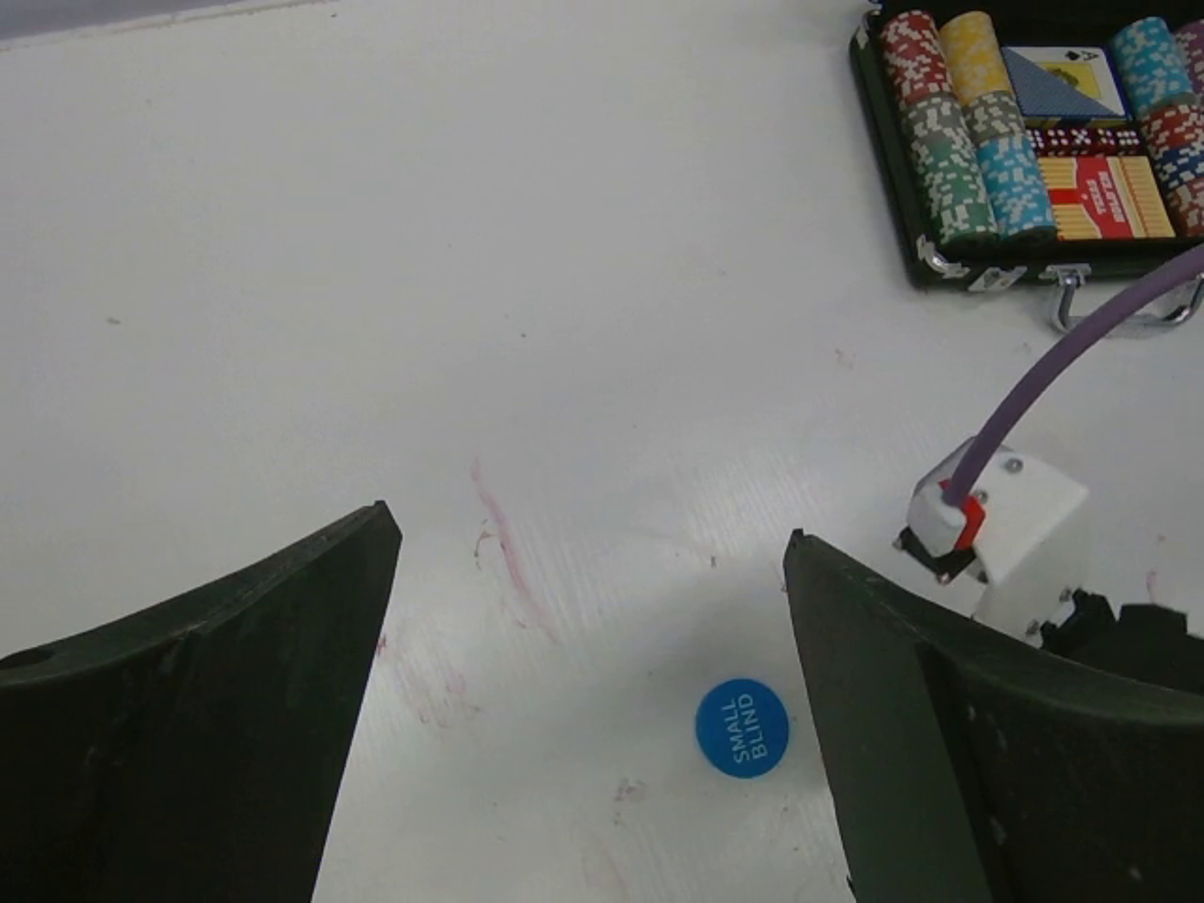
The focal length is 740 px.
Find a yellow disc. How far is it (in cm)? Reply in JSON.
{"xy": [967, 36], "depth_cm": 50.3}
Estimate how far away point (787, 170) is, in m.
0.503
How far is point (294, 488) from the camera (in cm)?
39.6
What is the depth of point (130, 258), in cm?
42.1
